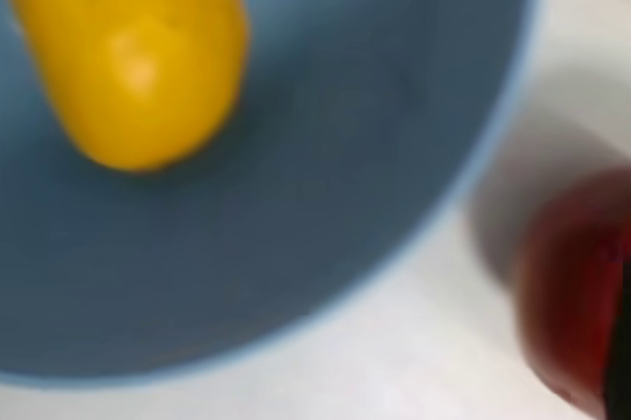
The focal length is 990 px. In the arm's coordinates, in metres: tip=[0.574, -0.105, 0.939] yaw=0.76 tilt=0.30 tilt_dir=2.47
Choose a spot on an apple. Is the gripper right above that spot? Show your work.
Apple: pixel (628, 211)
Going straight down, the gripper lands at: (273, 128)
Error right in the image ≈ 0.097 m
Error up in the image ≈ -0.021 m
Image right, in the arm's axes = (cos(yaw), sin(yaw)) = (cos(0.76), sin(0.76)) = (0.725, 0.689)
Image up, in the arm's axes = (-sin(yaw), cos(yaw)) = (-0.689, 0.725)
Move = error right · image right + error up · image up = 0.097 · (0.725, 0.689) + (-0.021) · (-0.689, 0.725) = (0.085, 0.052) m
Target = tip + move = (0.574, -0.105) + (0.085, 0.052) = (0.659, -0.053) m
Distance to move = √(0.085² + 0.052²) = 0.100 m
Lined up (within 0.02 m)? 0.100 ≥ 0.02, so no
